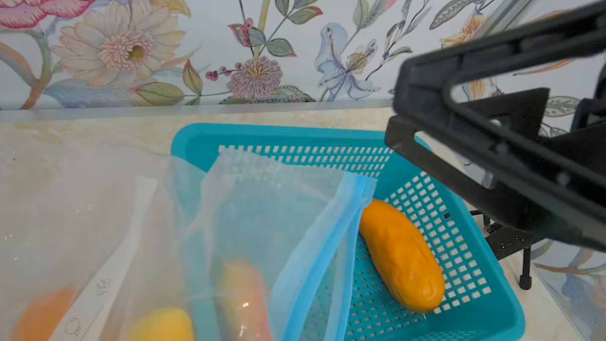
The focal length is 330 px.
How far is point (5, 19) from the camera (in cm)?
31.3
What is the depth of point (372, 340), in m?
0.393
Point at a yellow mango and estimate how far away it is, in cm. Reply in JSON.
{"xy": [405, 262], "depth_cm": 39.8}
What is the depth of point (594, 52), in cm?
7.7
